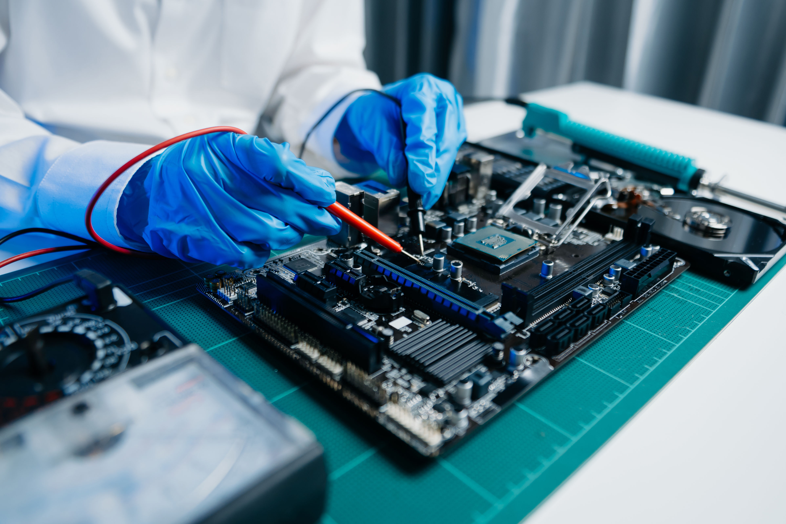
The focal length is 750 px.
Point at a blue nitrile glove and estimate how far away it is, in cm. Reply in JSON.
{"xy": [226, 200], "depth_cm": 42.5}
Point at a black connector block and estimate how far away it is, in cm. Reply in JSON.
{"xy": [319, 322], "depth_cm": 38.1}
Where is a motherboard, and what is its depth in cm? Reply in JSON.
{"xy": [453, 295], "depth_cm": 41.1}
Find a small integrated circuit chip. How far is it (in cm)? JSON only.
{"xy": [496, 243], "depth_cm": 46.7}
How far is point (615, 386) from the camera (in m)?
0.379
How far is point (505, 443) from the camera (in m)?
0.346
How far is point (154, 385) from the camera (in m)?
0.313
